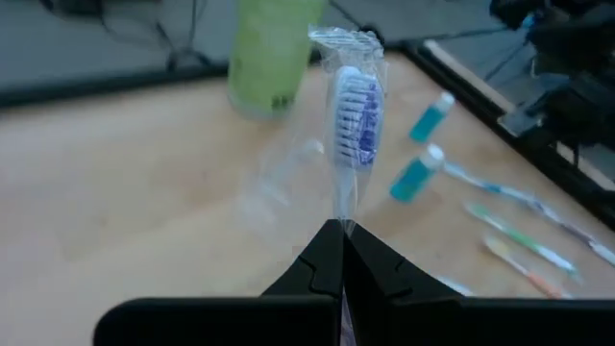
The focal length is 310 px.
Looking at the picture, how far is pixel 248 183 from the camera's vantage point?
39.0 centimetres

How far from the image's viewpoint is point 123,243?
11.96 inches

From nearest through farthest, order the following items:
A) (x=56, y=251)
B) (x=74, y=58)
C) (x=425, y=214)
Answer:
(x=56, y=251)
(x=425, y=214)
(x=74, y=58)

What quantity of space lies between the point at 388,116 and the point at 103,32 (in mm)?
2050

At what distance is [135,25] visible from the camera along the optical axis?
1.993 metres

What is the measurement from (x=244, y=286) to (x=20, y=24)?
228.4 centimetres

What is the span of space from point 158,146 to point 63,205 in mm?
117

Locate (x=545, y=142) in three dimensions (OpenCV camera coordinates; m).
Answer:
(0.460, -0.065, 0.602)

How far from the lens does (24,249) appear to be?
0.277 meters

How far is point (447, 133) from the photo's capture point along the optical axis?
58.4cm

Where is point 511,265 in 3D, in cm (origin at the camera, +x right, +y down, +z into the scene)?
(27.6, 12.3, 42.2)

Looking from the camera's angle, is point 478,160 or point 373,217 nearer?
point 373,217

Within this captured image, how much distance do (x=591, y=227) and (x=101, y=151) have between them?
75.1 cm

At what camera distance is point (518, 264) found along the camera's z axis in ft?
1.390

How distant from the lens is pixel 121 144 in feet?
1.229

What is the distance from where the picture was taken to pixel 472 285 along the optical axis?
0.384 metres

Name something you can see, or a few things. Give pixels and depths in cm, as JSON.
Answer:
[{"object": "wrapped toothbrush", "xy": [356, 107], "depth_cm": 10.0}]

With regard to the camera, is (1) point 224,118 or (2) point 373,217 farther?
(1) point 224,118
